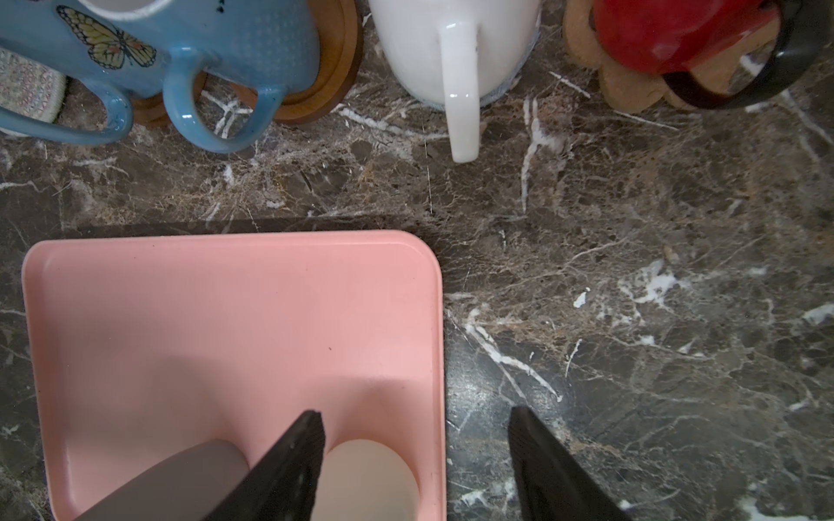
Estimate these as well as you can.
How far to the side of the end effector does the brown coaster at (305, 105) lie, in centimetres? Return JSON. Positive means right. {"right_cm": -7.8}
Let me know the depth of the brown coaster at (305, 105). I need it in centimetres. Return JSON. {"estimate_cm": 21.1}
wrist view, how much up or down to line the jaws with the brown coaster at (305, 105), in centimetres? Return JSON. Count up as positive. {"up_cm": 8.5}
